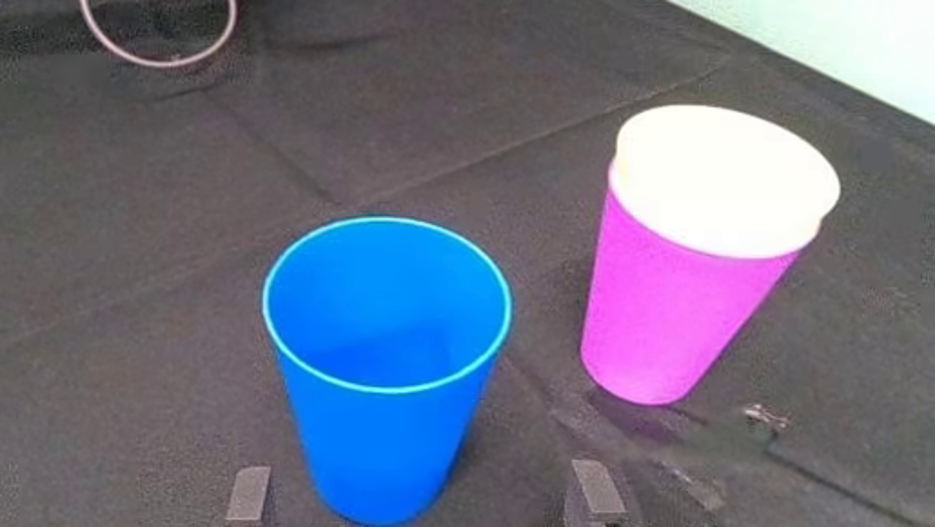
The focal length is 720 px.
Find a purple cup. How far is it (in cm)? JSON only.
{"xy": [718, 195], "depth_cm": 20.8}
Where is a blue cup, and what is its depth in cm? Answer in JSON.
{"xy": [387, 309], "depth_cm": 23.0}
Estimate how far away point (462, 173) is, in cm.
36.8
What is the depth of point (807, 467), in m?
0.25
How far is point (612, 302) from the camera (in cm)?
24.3
